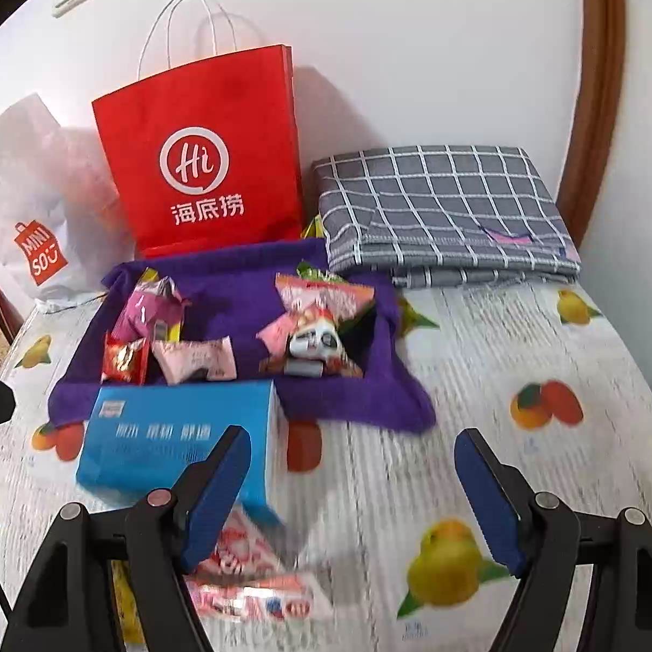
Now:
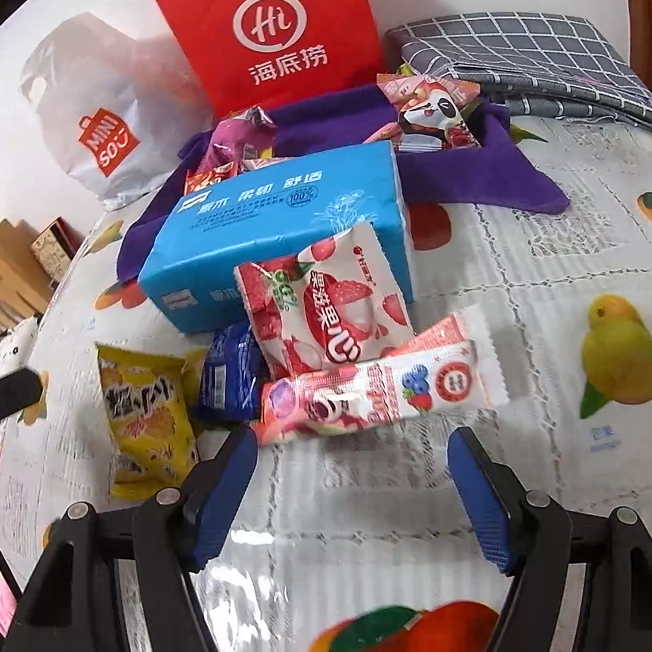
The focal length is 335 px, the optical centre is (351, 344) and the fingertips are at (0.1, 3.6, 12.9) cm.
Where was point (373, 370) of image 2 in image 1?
[247, 597]
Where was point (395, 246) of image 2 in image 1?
[262, 512]
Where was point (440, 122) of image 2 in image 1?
[322, 354]
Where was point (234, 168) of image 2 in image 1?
[145, 351]
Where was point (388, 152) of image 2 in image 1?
[268, 400]
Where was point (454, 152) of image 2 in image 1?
[333, 381]
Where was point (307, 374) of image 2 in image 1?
[207, 584]
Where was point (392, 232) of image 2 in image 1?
[260, 505]
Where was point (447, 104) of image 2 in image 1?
[330, 337]
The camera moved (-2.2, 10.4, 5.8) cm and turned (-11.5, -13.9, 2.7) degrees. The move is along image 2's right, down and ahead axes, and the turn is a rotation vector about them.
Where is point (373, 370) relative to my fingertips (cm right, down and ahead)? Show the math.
Same point in image 1: (247, 597)
Lens distortion: too large to triangulate
Depth by eye ≈ 12.4 cm
Right of the camera = (x − centre x) × depth / focal length = (373 − 351) × 12.4 / 335 = 0.8 cm
Down from the camera = (y − centre y) × depth / focal length = (370 − 344) × 12.4 / 335 = 1.0 cm
From the fingertips = (right, down, depth) − fingertips = (0.8, 1.0, 12.4) − (0.1, 3.6, 12.9) = (0.7, -2.6, -0.5) cm
Would closing now pinch that exact spot? no
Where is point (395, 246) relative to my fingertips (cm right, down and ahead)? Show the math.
Same point in image 1: (262, 512)
Lens distortion: too large to triangulate
Depth by eye ≈ 14.1 cm
Right of the camera ≈ 1.9 cm
Down from the camera ≈ -4.3 cm
From the fingertips = (right, down, depth) − fingertips = (1.9, -4.3, 14.1) − (0.1, 3.6, 12.9) = (1.8, -7.9, 1.2) cm
Would closing now pinch that exact spot? no
